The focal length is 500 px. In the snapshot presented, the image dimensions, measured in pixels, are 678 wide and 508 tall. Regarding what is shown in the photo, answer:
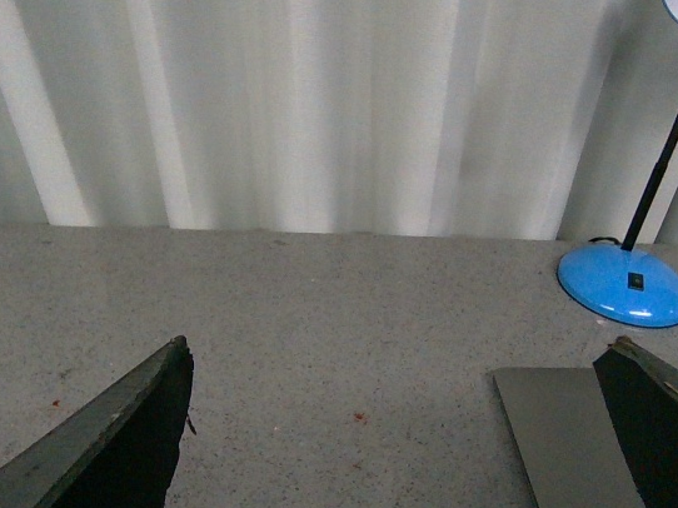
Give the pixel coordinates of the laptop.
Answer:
(571, 442)

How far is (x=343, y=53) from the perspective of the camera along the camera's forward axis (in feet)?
1.72

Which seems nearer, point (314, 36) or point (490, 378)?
point (490, 378)

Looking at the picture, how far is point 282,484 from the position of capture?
13.39 inches

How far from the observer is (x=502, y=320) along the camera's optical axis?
493 mm

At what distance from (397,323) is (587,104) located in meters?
0.32

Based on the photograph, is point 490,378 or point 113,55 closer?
point 490,378

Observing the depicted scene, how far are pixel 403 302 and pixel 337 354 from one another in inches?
4.08

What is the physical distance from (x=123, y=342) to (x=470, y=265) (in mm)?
374

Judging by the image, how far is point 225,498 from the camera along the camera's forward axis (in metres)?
0.33

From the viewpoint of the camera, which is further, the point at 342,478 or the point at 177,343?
the point at 342,478

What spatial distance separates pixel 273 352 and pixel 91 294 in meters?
0.21

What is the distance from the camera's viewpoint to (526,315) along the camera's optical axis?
0.50 metres

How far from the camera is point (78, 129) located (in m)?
0.57

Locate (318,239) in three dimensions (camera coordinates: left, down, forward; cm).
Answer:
(2.5, -1.8, 61.6)

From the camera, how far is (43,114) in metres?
0.55

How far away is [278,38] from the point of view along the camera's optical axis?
0.50 metres

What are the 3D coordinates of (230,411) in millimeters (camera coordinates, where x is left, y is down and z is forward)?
(84, 123, 393)
